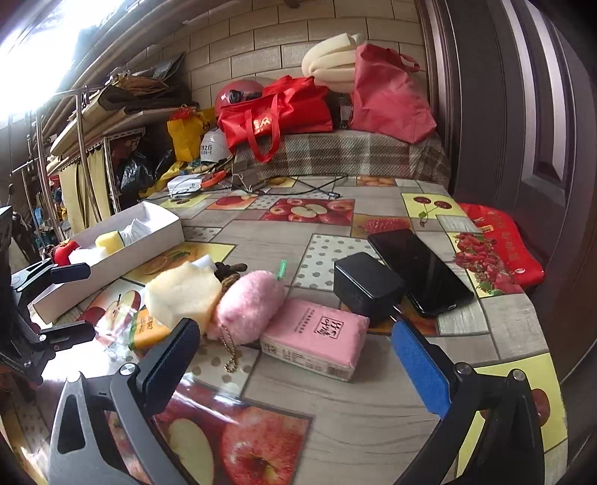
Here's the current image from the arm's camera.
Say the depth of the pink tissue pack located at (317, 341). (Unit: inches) 6.0 in
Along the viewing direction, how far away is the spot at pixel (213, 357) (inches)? 6.8 in
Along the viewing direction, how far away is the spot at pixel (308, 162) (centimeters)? 71.1 cm
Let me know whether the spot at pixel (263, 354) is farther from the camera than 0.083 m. yes
